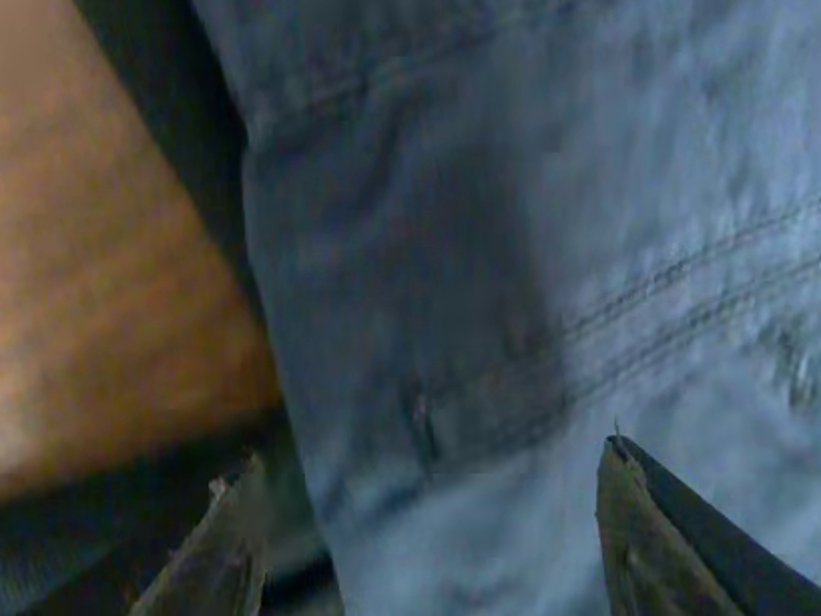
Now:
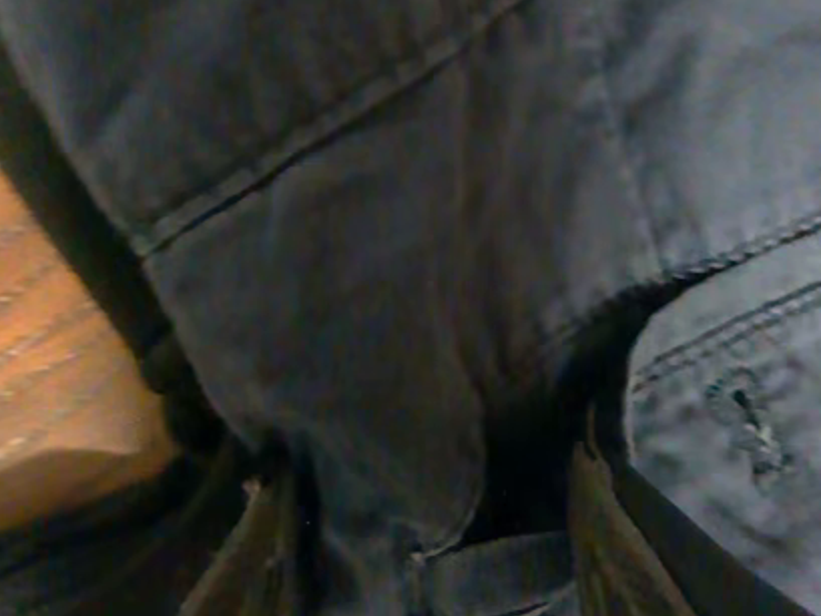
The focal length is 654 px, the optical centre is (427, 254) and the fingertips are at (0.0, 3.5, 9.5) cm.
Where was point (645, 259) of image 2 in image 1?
[722, 209]
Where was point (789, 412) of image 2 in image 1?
out of view
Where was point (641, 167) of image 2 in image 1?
[720, 129]
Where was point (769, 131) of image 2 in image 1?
[818, 109]
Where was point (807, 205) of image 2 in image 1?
out of view
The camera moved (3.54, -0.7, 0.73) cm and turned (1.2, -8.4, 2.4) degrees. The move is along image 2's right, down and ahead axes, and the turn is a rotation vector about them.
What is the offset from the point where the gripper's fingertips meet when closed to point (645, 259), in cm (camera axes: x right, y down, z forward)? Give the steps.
In image 1: (722, 209)
Lens distortion: small
Corrected for the turn = (722, 209) rotated by (-1.2, 8.4, -2.4) degrees = (844, 204)
Shift in x = 844 − 645 = 199 px
Pixels from centre = 844 − 427 = 417 px
Depth = (focal length × move right − pixels from centre × move ahead) / shift = (654 × 3.54 − 417 × 0.73) / 199 = (2315.16 − 304.41) / 199 = 2010.75 / 199 = 10.1 cm
Right of the camera = (x − centre x) × depth / focal length = (645 − 427) × 10.1 / 654 = 3.4 cm
Down from the camera = (y − centre y) × depth / focal length = (259 − 254) × 10.1 / 654 = 0.1 cm
Offset = (right, down, depth) − fingertips = (3.4, 0.1, 10.1) − (0.0, 3.5, 9.5) = (3.4, -3.4, 0.6) cm
Is that point where the fingertips would close? no
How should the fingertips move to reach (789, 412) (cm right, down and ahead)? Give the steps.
In image 1: out of view, so can't triangulate
Depth by eye ≈ 10.4 cm
Right of the camera = (x − centre x) × depth / focal length = (789 − 427) × 10.4 / 654 = 5.8 cm
Down from the camera = (y − centre y) × depth / focal length = (412 − 254) × 10.4 / 654 = 2.5 cm
Offset = (right, down, depth) − fingertips = (5.8, 2.5, 10.4) − (0.0, 3.5, 9.5) = (5.8, -1.0, 0.9) cm
Is that point where the fingertips would close? no
